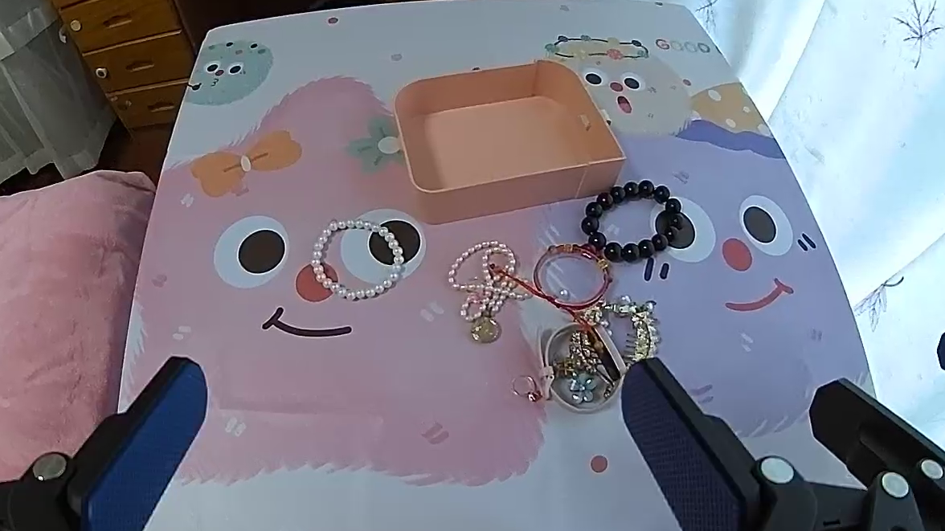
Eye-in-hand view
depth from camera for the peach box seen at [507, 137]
approximately 453mm

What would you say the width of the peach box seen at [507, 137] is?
approximately 183mm

